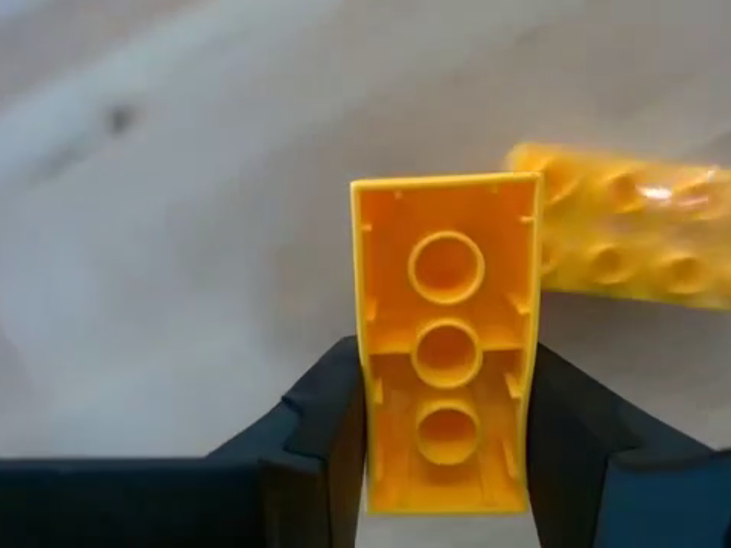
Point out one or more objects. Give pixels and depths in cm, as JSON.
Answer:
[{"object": "yellow-orange block", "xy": [445, 306], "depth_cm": 8.5}]

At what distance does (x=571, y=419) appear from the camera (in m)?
0.071

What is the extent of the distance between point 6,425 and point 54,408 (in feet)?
0.057

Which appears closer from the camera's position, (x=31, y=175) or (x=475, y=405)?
(x=475, y=405)

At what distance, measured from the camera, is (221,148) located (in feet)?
0.458

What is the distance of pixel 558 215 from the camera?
107 millimetres

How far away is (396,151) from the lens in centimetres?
13.3

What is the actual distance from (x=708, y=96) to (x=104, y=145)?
6.45 inches

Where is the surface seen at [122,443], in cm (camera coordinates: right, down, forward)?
(-7.5, 5.3, 15.7)

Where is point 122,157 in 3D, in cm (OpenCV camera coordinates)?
(-6.9, -3.3, 14.4)

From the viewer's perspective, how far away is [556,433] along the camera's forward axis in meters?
0.075

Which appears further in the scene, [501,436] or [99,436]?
[99,436]

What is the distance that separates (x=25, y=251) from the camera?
6.01 inches

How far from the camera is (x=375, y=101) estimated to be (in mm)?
132

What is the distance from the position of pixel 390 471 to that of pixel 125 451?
105 mm

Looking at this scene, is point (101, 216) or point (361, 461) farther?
point (101, 216)

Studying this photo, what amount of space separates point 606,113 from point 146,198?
0.420ft

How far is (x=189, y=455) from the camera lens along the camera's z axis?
6.25 inches
